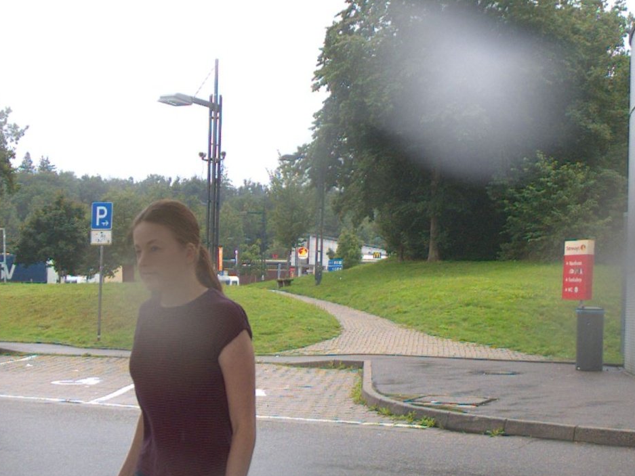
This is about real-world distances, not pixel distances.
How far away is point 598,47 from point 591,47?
0.33 meters

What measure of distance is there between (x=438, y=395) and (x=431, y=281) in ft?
73.9

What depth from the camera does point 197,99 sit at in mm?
22715

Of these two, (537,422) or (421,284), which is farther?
(421,284)

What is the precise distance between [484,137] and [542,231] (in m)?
6.39

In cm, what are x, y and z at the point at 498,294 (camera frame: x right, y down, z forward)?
(498, 148, 3007)

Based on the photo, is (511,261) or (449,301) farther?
(511,261)

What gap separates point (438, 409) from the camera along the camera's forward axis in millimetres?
12073

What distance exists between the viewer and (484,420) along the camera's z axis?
11389 mm

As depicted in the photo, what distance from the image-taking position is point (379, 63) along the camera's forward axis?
44554 mm

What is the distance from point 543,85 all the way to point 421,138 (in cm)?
519

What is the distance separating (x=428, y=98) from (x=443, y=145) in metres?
2.12

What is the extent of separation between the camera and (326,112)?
1765 inches

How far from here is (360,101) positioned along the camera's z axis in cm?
4266

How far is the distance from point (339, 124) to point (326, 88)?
5.45 feet

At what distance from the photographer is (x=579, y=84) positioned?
44693mm

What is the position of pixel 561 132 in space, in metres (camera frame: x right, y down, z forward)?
(9.88, -4.06, 44.62)

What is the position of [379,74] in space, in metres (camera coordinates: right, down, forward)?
(2.45, -6.21, 43.89)

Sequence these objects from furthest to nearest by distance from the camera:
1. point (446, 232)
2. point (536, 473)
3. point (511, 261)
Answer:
point (446, 232) > point (511, 261) > point (536, 473)

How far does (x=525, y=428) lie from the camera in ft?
36.3

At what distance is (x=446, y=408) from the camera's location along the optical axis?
12110 mm

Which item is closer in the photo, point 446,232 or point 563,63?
point 563,63

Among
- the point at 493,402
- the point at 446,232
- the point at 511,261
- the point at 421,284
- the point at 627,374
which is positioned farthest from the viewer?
the point at 446,232
